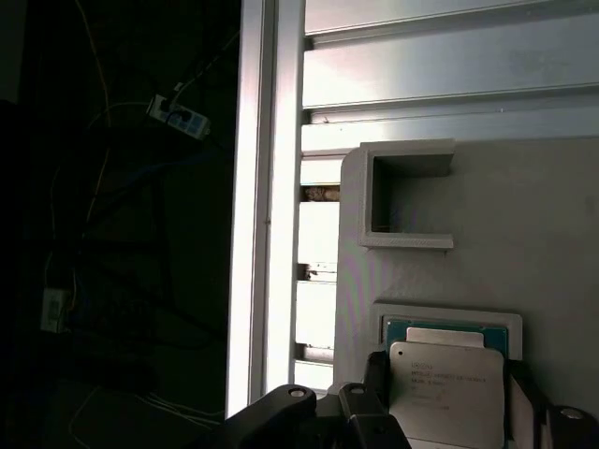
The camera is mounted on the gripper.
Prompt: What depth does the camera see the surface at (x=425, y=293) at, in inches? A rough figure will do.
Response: 6 inches

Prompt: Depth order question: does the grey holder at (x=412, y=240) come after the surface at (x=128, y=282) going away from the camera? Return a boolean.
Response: false

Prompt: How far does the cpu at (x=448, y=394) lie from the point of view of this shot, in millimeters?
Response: 134 millimeters

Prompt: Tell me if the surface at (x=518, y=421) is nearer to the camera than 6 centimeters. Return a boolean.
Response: false

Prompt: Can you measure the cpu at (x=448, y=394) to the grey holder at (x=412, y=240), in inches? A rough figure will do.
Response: 2 inches

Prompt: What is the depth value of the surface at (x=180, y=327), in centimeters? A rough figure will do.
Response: 117 centimeters

